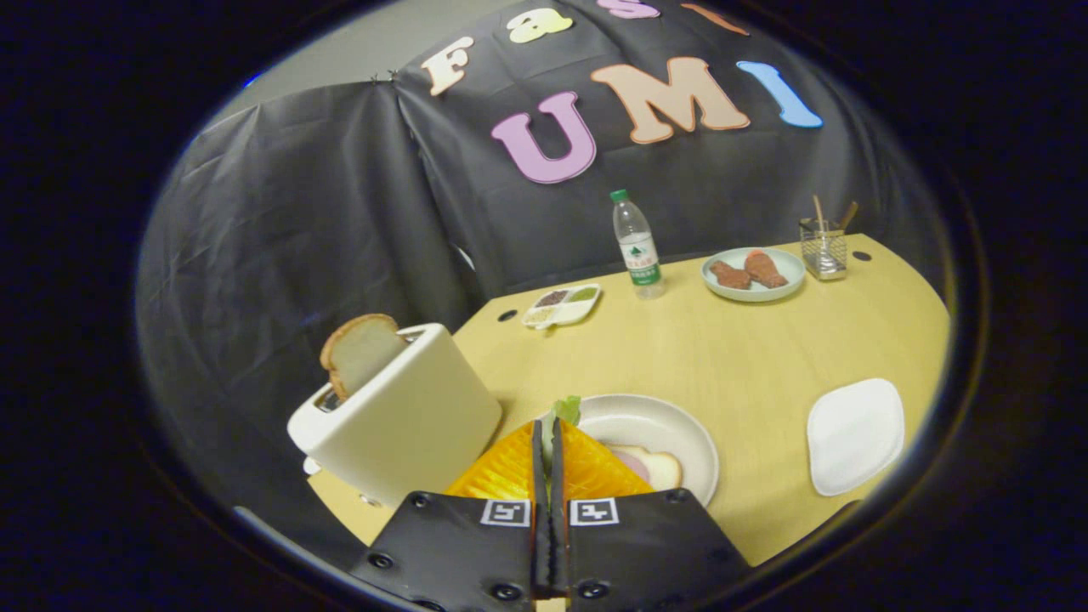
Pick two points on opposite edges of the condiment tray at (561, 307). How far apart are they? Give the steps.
Real size: about 17.4 cm
Edge pixels: (525, 315), (597, 299)
Size in the image = sqrt((597 - 525)^2 + (315 - 299)^2) = 74 px
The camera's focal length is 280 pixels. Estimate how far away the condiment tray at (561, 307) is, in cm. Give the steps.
Depth = focal length * real size / size in the image = 280 * 17.4 / 74 = 65.8 cm
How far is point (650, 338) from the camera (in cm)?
41.9
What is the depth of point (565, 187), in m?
0.817
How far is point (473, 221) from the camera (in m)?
0.970
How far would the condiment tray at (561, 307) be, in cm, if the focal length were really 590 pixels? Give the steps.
Depth = focal length * real size / size in the image = 590 * 17.4 / 74 = 138.7 cm
